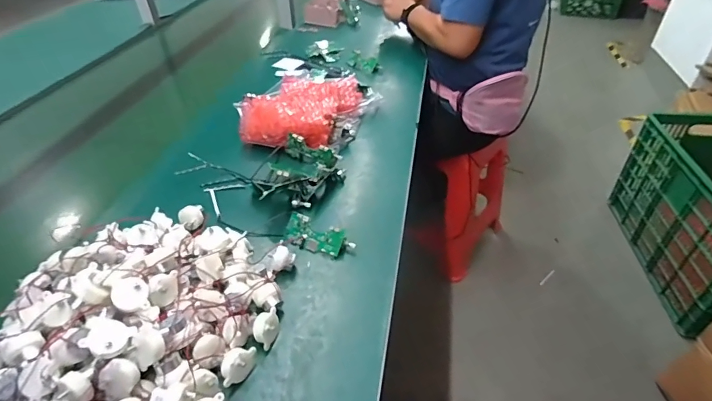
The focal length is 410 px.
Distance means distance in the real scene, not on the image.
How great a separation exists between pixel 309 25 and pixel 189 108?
559mm

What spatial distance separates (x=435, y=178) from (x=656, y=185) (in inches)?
31.32

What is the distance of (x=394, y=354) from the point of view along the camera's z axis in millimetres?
1160

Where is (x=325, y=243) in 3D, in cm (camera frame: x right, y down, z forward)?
(-4.2, 5.9, 56.6)

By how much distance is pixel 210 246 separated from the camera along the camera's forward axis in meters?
0.521

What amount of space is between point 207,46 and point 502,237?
1.399 m

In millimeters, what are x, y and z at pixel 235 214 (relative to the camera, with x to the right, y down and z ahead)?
(-179, 22, 617)

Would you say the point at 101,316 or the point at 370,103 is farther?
the point at 370,103

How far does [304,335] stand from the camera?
477 mm

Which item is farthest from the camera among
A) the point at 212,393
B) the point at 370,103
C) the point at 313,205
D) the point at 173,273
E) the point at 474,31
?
the point at 474,31

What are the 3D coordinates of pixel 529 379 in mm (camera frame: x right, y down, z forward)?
(523, 540, 1247)

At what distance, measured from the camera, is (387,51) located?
123.4 cm

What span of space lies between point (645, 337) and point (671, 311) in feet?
0.895

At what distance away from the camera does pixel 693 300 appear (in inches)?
47.87

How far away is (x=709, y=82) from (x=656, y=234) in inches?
45.87

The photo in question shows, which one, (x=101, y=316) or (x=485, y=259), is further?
(x=485, y=259)

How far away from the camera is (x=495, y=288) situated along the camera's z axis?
137.0 centimetres

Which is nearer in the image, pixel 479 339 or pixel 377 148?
pixel 377 148

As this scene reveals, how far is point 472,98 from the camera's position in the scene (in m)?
1.064

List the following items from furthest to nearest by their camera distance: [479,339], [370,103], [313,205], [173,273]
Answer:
[479,339] > [370,103] > [313,205] > [173,273]

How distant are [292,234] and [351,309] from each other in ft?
0.466

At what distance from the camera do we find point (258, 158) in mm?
747

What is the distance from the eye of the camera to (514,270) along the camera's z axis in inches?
54.36
